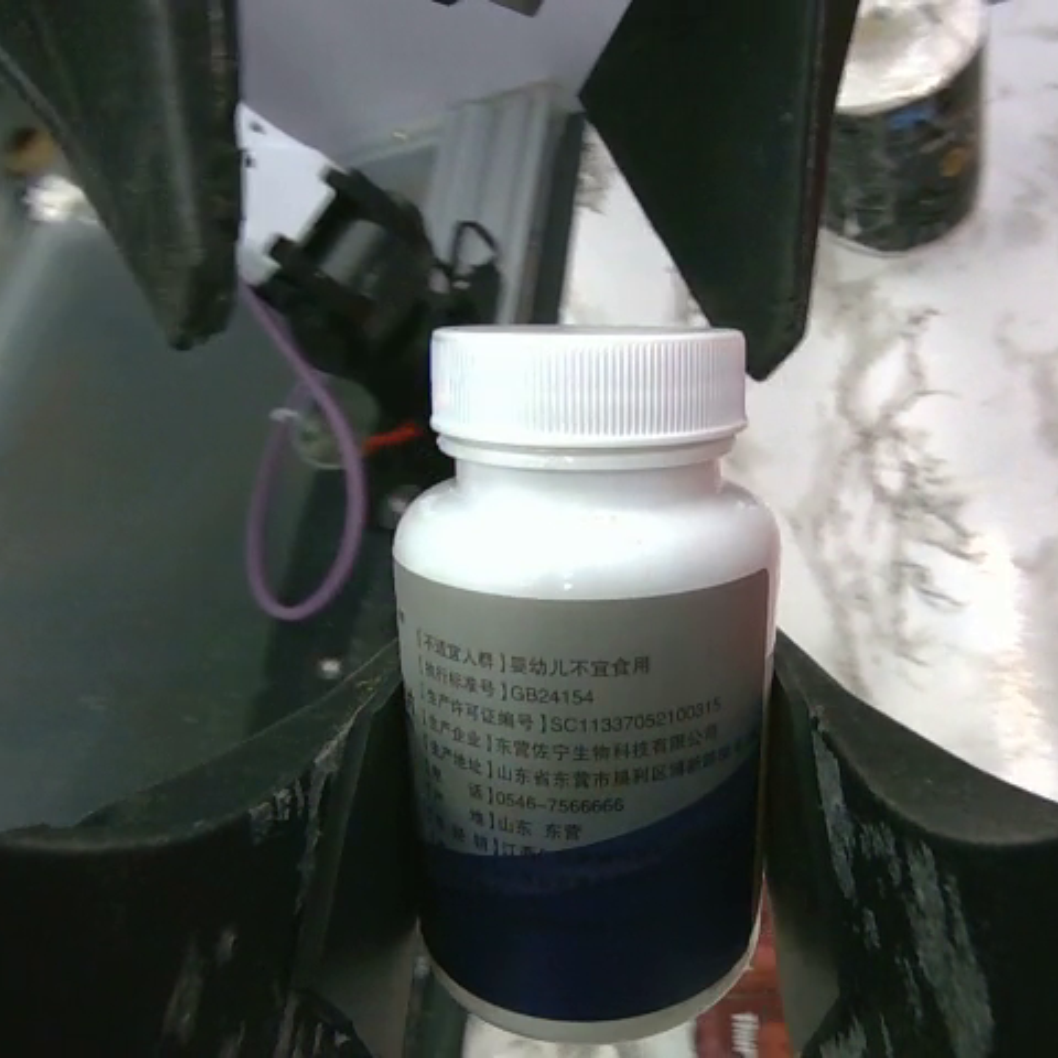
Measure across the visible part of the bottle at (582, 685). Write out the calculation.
Physical span ≈ 4.4 cm
Opposite edges: (407, 681), (766, 690)
Span in the image = √((766 − 407)² + (690 − 681)²) = 359 px
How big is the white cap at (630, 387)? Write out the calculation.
Physical span ≈ 3.6 cm
Opposite edges: (433, 387), (743, 387)
Span in the image = 743 − 433 = 310 px
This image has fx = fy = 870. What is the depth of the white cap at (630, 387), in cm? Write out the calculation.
Depth = focal length × physical span ÷ span in the image = 870 × 3.6 ÷ 310 = 10.1 cm
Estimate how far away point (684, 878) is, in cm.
10.4
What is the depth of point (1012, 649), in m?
0.372
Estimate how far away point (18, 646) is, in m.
0.574
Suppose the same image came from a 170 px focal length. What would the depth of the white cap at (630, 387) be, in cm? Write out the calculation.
Depth = focal length × physical span ÷ span in the image = 170 × 3.6 ÷ 310 = 2.0 cm
